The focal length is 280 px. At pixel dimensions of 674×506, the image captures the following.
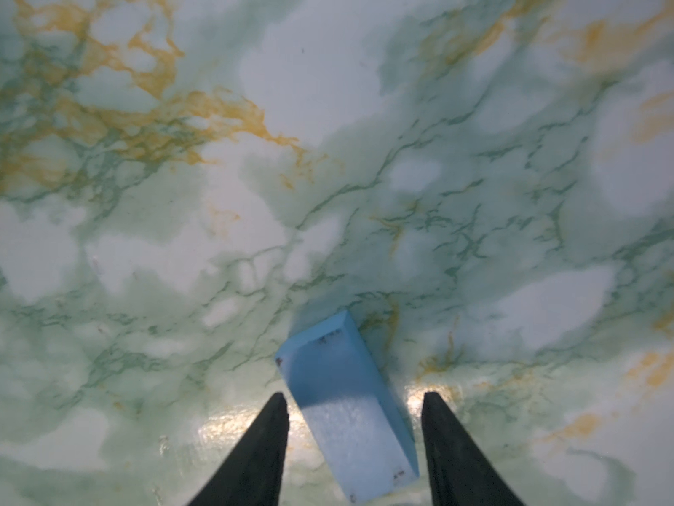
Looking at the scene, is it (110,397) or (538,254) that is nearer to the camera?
(538,254)

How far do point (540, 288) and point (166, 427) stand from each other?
0.16 metres

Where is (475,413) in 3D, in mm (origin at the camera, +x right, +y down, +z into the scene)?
(54, 58, 109)

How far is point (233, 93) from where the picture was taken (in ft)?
0.34

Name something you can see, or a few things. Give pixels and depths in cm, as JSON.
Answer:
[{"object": "flat light blue block", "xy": [335, 363], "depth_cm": 9.4}]

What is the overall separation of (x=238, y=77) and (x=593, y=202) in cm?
13.1

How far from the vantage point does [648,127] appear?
87 millimetres

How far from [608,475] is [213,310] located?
16.5cm

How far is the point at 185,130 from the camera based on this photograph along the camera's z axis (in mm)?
108

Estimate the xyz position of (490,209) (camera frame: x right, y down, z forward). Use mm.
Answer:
(55, -14, 98)

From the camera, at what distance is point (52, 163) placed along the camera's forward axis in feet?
0.38

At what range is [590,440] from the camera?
10.5 centimetres

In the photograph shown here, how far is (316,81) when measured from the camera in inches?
3.90

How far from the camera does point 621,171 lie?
0.09m

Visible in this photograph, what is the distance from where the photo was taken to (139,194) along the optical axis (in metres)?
0.11

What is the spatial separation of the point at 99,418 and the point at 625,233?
0.731 feet
